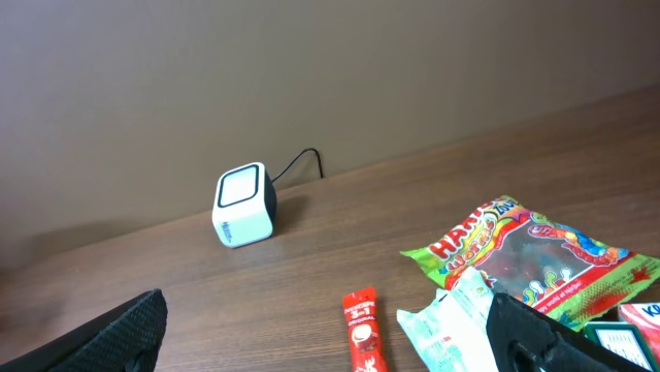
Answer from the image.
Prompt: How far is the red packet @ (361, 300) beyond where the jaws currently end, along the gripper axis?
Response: 17.9 cm.

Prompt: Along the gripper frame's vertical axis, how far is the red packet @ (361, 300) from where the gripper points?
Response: Down: 16.6 cm.

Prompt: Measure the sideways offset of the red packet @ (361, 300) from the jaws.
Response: Right: 3.3 cm.

